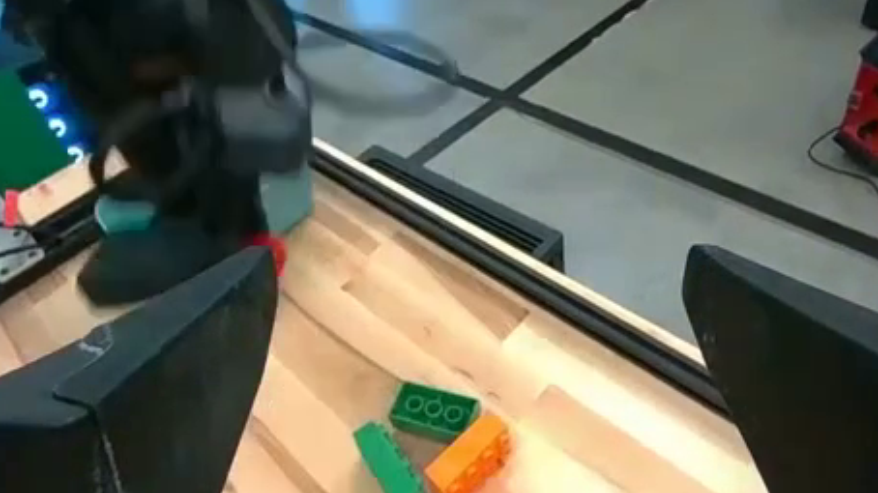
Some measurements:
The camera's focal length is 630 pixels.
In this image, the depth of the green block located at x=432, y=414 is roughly 47.0 centimeters.
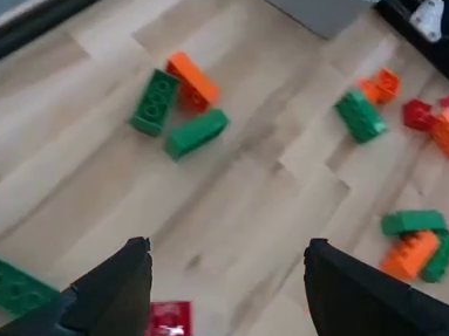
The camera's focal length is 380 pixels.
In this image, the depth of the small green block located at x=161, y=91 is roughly 39.2 centimeters.
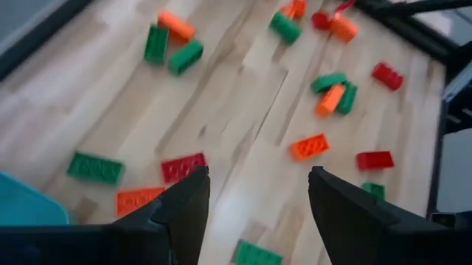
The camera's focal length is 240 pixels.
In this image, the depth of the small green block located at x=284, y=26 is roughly 47.3 centimeters.
